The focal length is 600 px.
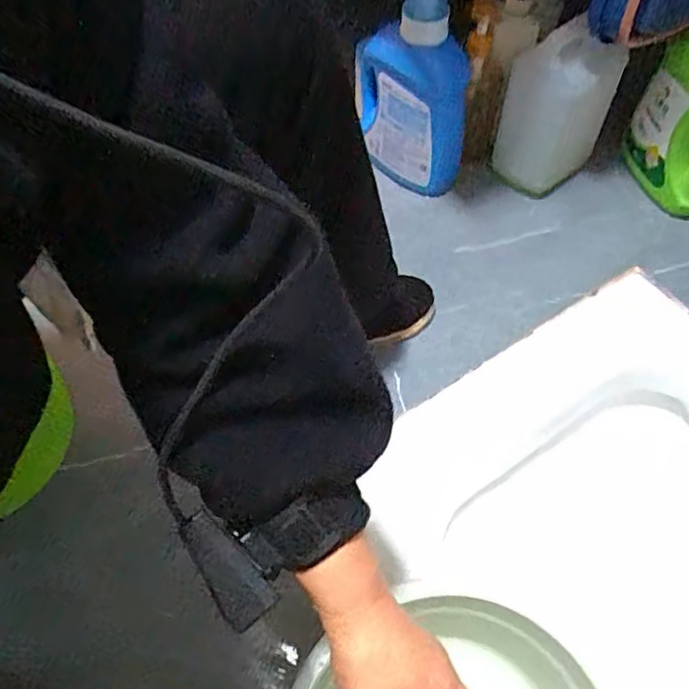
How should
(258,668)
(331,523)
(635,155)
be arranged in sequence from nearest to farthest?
(331,523) < (258,668) < (635,155)

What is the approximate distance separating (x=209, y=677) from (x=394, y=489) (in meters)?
0.30

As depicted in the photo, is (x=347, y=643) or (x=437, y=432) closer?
(x=347, y=643)

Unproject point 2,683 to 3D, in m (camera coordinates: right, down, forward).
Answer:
(-0.294, 0.293, 0.522)

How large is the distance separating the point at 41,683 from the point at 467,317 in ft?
2.02

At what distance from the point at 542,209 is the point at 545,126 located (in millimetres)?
117

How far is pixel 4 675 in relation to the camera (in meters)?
0.53

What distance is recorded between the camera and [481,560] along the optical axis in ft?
2.48

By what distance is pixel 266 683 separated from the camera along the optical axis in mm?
566

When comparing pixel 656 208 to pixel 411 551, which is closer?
pixel 411 551

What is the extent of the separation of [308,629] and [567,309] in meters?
0.52

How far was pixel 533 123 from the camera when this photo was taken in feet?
2.76

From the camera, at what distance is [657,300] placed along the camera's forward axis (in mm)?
819

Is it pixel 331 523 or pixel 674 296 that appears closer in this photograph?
pixel 331 523

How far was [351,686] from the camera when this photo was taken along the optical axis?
1.100ft

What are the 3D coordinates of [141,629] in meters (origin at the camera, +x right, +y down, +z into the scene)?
(-0.193, 0.273, 0.575)

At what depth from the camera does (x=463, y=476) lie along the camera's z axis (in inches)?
30.59

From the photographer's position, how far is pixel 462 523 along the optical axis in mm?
766

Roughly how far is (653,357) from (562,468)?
0.20m

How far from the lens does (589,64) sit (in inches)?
29.90

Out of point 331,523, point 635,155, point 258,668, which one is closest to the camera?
point 331,523

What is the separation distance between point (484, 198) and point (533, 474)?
413 mm

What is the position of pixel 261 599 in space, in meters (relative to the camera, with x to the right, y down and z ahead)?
(-0.047, 0.145, 0.339)
